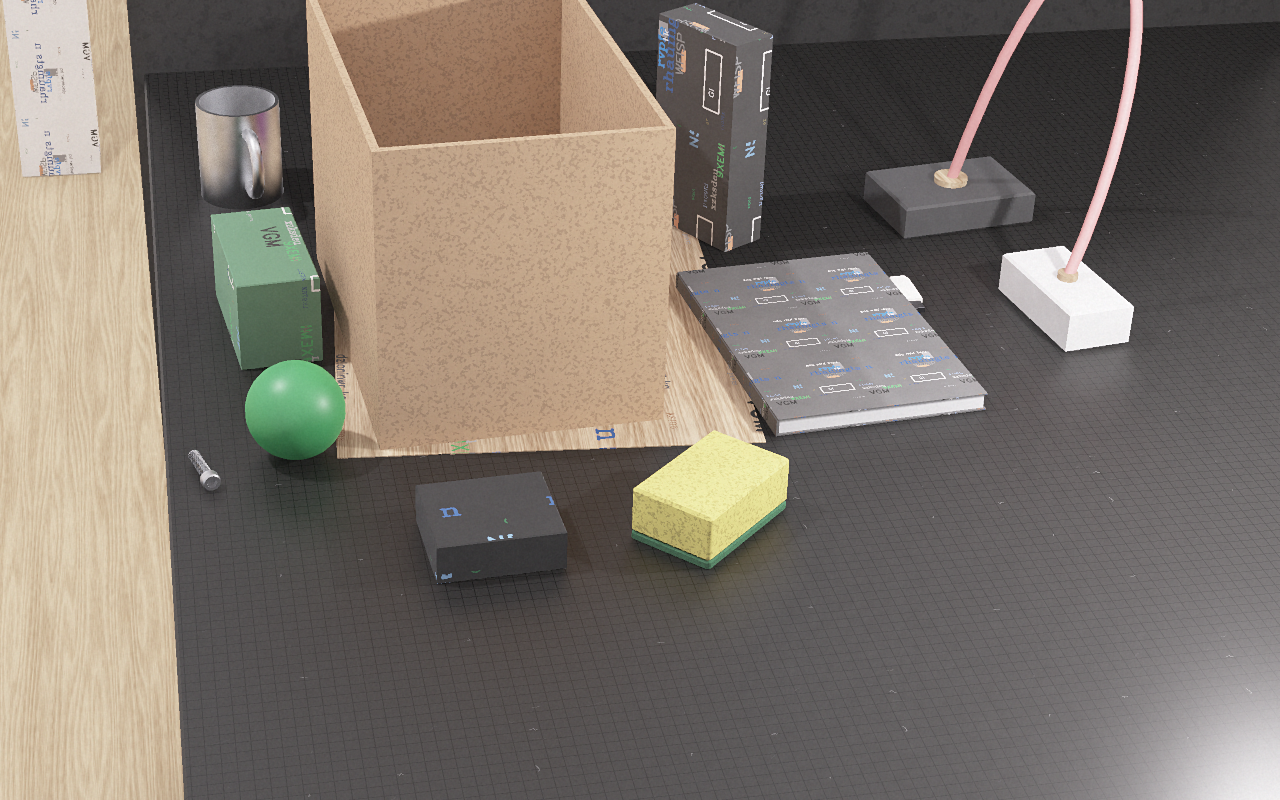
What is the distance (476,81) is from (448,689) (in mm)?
597

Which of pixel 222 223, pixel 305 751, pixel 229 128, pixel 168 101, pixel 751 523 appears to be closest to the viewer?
pixel 305 751

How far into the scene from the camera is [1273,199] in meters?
1.940

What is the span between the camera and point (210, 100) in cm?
186.1

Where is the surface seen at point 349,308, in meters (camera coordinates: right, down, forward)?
(-0.208, -0.065, 1.614)

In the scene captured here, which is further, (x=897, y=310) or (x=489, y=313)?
(x=897, y=310)

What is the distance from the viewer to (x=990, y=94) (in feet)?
5.999

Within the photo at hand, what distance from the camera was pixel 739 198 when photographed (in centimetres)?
179.8

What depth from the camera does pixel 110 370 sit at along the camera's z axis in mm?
3281

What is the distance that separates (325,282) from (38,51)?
218.6cm

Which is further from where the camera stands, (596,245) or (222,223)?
(222,223)

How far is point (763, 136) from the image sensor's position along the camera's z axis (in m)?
1.788

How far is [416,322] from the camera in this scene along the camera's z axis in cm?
149.1

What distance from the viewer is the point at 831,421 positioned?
1.576 m

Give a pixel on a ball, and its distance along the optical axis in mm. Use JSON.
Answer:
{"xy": [295, 410], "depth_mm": 1476}

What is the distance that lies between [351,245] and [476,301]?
0.124 m

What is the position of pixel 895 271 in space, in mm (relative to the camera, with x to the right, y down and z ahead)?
(203, -102, 1795)

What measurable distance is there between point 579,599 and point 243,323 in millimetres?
370
